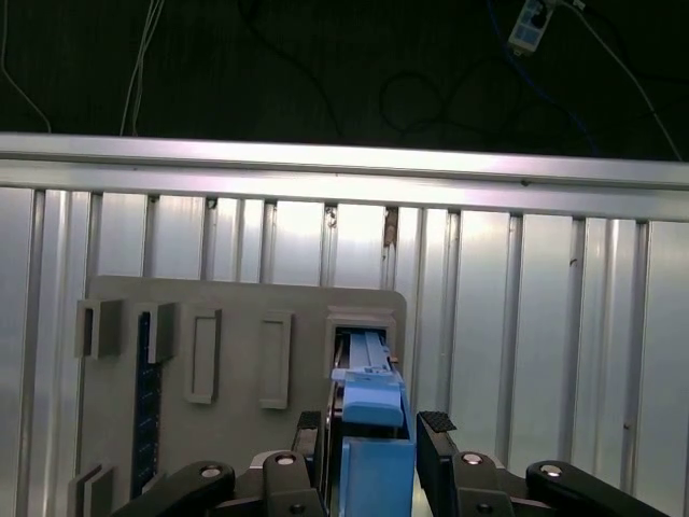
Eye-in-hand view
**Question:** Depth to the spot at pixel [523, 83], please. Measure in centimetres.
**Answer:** The depth is 108.1 cm.

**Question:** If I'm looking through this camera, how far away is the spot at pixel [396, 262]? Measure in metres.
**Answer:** That's 0.278 m.

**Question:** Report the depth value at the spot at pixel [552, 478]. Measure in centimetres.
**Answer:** About 10.1 cm.

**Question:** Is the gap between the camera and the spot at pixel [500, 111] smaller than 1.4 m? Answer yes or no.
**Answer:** yes

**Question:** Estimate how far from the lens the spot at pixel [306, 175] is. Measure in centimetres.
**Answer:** Depth: 28.2 cm.

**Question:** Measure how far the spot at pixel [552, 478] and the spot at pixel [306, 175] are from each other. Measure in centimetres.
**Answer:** Roughly 22.4 cm in a straight line.

